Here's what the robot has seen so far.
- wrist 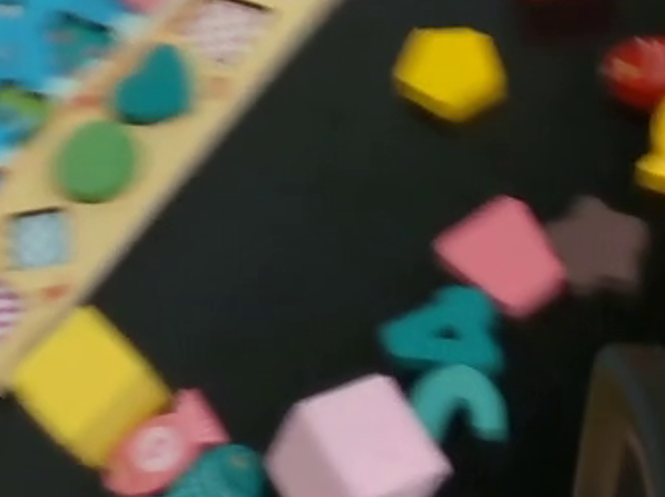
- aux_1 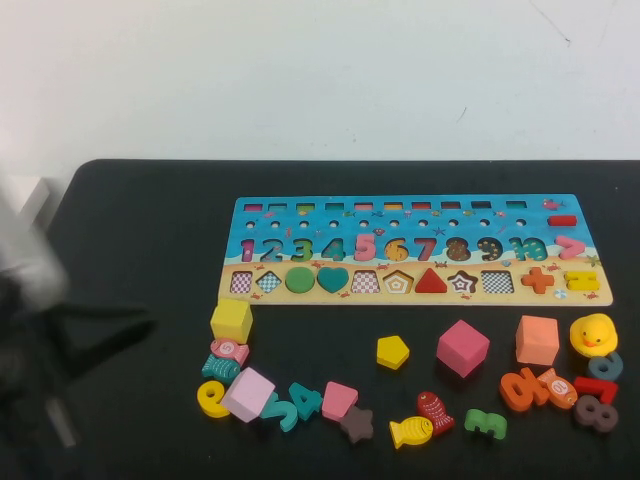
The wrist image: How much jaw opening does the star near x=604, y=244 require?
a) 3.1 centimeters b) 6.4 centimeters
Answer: a)
